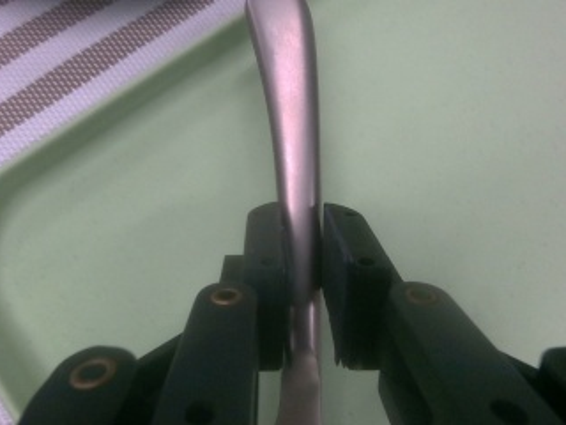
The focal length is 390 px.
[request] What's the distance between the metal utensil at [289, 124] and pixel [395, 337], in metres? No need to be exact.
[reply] Best guess: 0.06 metres.
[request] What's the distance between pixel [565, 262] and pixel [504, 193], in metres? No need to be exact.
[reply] Best guess: 0.03 metres.
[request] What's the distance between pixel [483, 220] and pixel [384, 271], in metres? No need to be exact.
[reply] Best guess: 0.08 metres.
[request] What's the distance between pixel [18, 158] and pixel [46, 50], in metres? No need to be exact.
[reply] Best guess: 0.05 metres.
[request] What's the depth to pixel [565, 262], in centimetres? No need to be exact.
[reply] I'd say 14 centimetres.
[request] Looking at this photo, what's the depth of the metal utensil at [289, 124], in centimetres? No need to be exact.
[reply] Maybe 10 centimetres.
